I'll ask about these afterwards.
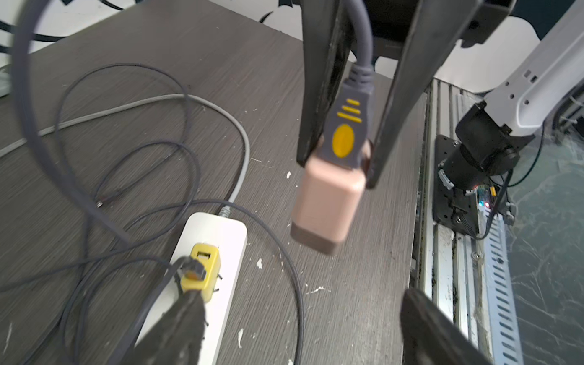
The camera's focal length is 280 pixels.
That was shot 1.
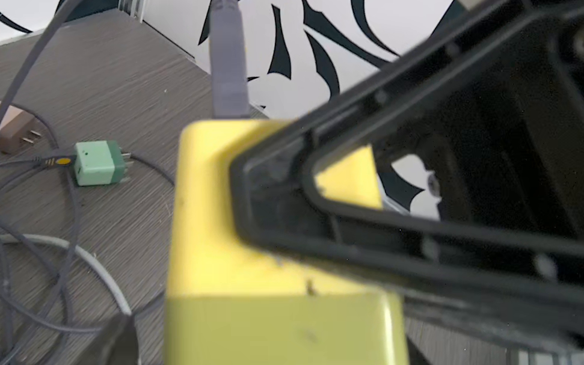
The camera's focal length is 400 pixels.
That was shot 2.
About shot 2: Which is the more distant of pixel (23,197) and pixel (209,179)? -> pixel (23,197)
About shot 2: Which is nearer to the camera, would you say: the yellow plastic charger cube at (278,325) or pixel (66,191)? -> yellow plastic charger cube at (278,325)
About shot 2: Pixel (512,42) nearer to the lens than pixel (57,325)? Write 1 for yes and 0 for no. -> 1
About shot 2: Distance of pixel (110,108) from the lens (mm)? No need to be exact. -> 497
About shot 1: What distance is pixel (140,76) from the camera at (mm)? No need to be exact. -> 507
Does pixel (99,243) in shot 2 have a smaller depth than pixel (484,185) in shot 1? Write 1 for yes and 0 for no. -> 1
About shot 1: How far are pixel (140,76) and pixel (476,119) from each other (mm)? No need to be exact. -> 572
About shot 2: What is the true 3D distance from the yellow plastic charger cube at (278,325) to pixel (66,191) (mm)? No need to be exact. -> 400
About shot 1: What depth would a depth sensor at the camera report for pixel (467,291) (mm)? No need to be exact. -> 402
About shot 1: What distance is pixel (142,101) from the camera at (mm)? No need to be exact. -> 468
